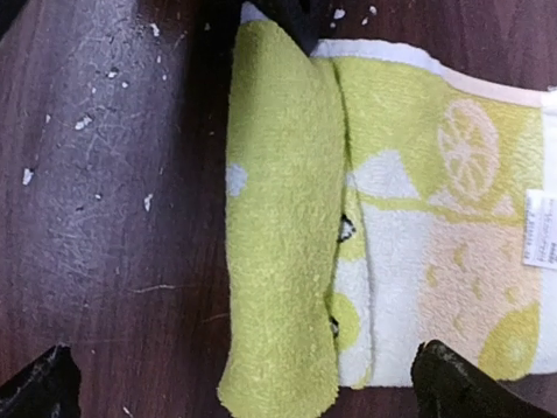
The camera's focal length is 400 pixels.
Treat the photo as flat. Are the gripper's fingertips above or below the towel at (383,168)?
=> Below.
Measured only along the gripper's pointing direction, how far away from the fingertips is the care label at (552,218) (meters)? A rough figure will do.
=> 0.05 m.
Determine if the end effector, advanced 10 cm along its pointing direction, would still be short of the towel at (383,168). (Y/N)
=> N.
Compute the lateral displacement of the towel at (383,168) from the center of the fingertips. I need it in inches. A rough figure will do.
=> 2 in to the right.
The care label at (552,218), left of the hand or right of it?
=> Right.
